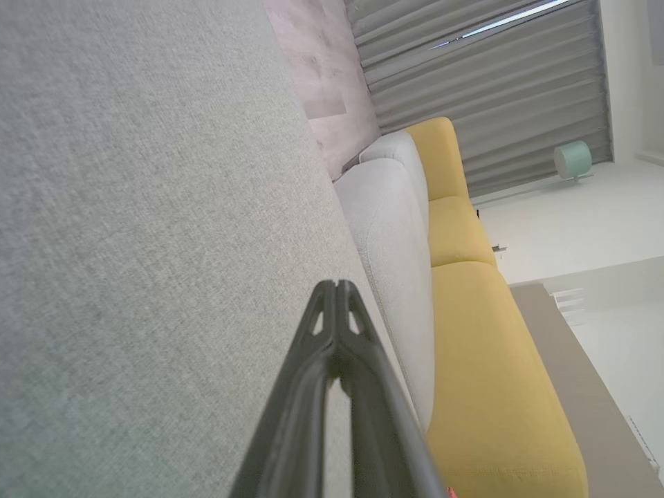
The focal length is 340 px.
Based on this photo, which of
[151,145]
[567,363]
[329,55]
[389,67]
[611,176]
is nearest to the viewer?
[151,145]

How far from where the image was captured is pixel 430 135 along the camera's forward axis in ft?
8.56

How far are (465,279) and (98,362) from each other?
156.9 centimetres

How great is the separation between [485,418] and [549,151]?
319.1cm

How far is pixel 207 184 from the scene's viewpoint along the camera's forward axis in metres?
0.19

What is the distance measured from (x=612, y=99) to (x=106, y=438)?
4.00m

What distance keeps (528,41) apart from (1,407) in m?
3.82

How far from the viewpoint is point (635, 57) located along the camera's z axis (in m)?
2.74

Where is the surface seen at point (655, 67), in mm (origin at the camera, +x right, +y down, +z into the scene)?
(2614, -1475, 2642)

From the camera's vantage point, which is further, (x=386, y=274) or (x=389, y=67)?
(x=389, y=67)

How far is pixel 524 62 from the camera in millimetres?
2980

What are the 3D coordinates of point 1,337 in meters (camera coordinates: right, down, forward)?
(-0.092, 0.024, 0.089)

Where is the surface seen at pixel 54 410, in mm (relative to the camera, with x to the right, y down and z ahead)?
(-83, 48, 96)

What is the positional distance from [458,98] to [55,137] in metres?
3.61

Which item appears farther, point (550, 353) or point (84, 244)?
point (550, 353)

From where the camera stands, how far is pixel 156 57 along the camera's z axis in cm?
17.4

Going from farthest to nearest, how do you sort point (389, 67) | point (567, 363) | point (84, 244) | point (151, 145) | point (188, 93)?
1. point (389, 67)
2. point (567, 363)
3. point (188, 93)
4. point (151, 145)
5. point (84, 244)

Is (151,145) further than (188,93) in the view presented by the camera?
No

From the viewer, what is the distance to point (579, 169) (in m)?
2.74

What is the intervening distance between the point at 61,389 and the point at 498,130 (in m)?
3.72

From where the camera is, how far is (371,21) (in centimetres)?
312.8

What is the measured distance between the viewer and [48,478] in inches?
3.53

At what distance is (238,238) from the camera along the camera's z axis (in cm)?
19.9
